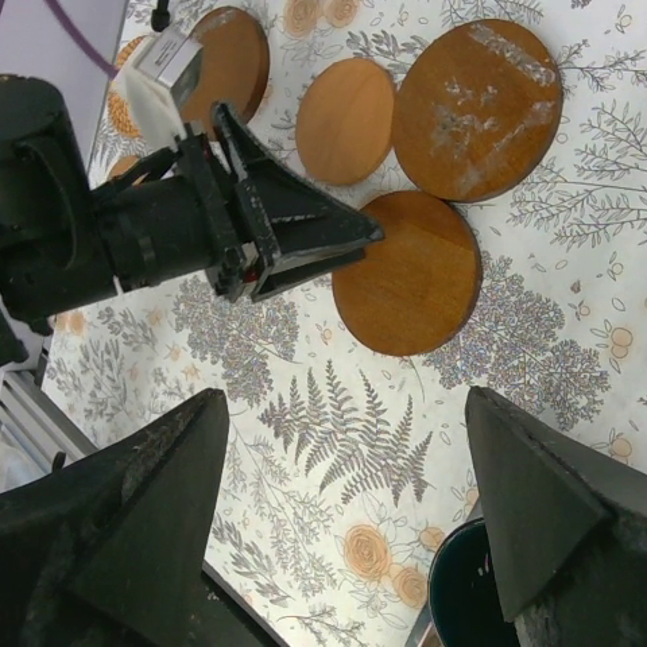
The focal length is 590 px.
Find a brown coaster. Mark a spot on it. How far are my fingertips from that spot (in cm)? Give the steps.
Where the fingertips would meet: pixel (346, 402), depth ≈ 14.9 cm
Brown coaster: pixel (480, 90), depth ≈ 35.1 cm
Ahead = object depth - fingertip depth = 35.1 - 14.9 = 20.2 cm
Right of the fingertips ≈ 8.0 cm
Down from the fingertips ≈ -16.3 cm
Straight-line distance = √(ahead² + right² + down²) = √(20.2² + 8.0² + (-16.3)²) = 27.2 cm
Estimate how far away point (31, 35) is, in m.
0.60
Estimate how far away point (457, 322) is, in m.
0.36
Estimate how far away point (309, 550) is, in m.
0.45
